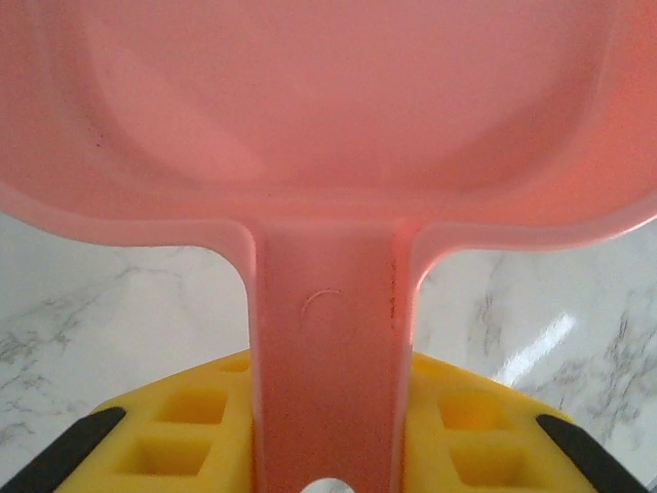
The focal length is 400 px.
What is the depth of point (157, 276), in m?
0.283
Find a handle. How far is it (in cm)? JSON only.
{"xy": [330, 293], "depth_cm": 6.4}
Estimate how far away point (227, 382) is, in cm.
7.8
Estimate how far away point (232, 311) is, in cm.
28.3
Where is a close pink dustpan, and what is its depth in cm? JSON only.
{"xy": [334, 144], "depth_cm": 8.8}
